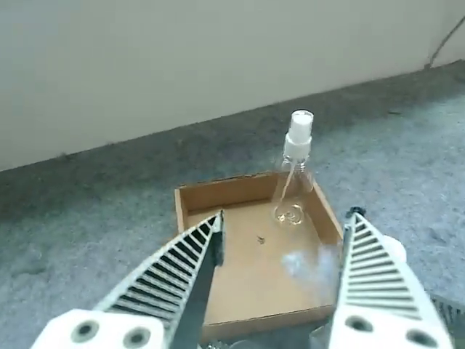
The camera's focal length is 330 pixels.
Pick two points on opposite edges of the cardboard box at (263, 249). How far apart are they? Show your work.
Real size ≈ 15.8 cm
Opposite edges: (249, 176), (278, 327)
Size in the image = √((278 - 249)² + (327 - 176)²) = 154 px
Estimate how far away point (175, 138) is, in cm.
45.9
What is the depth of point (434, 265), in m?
0.324
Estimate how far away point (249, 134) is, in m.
0.462
